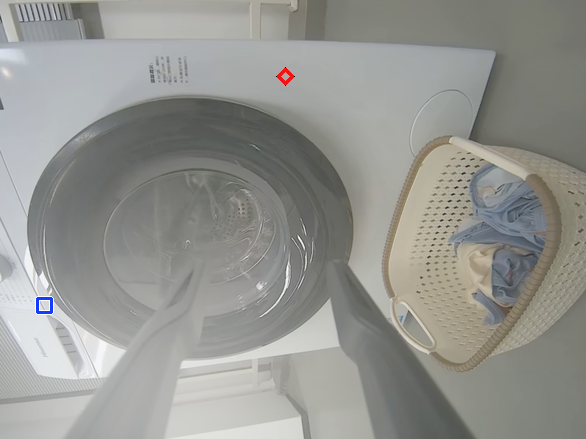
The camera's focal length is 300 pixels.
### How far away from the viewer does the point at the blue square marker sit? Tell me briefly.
It's about 443 mm away.

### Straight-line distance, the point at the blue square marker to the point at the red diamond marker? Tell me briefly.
approx 510 mm

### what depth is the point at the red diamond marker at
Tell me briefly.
The depth is 381 mm.

